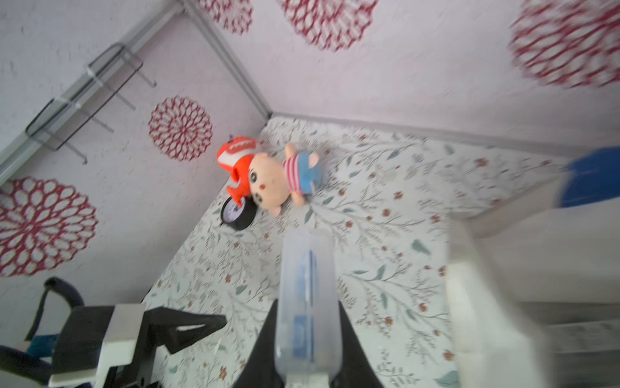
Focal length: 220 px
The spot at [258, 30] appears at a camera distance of 0.532 m.
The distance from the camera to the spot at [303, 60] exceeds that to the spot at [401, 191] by 0.104 m.
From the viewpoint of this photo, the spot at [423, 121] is 0.483 m away.
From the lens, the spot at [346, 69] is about 0.483 m away.
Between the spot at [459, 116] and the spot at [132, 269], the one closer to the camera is the spot at [459, 116].
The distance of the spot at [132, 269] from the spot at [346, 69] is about 0.780 m.
